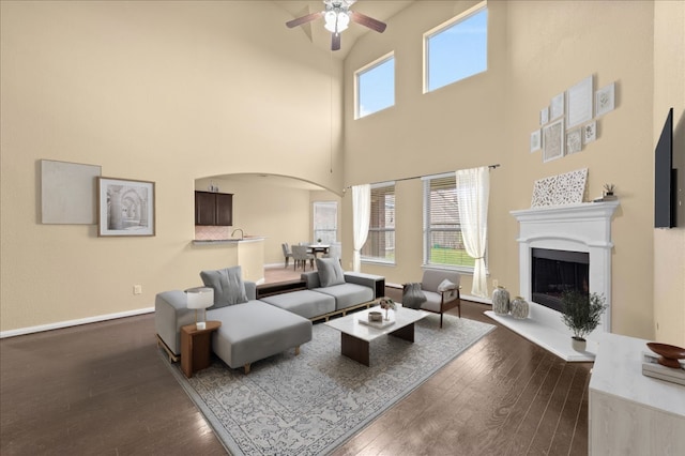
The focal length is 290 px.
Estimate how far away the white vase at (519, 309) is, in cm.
410.2
